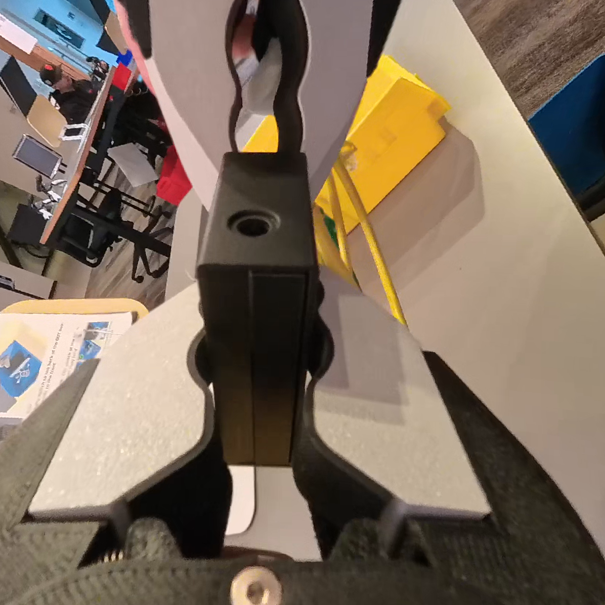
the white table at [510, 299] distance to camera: 35.8 cm.
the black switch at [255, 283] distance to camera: 8.0 cm.
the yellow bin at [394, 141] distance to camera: 44.9 cm.
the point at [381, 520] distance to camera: 6.4 cm.
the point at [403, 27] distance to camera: 60.7 cm.
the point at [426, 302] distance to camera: 41.5 cm.
